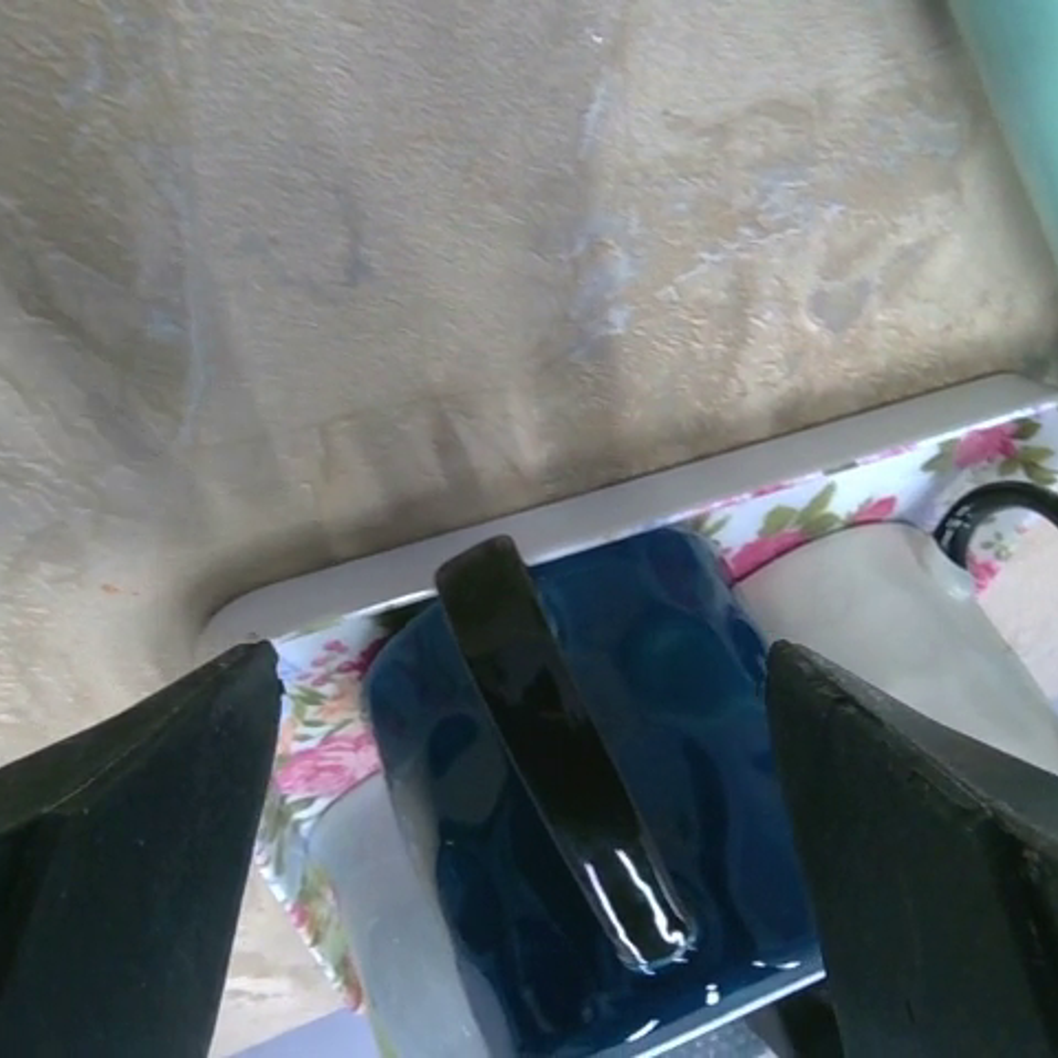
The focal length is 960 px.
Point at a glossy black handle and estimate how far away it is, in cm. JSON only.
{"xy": [558, 752], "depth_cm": 14.4}
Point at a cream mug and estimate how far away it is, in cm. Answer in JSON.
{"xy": [880, 640], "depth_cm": 22.6}
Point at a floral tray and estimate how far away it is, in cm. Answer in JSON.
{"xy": [314, 761], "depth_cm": 23.4}
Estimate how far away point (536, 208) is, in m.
0.137
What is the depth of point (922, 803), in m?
0.090
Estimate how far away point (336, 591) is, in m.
0.177
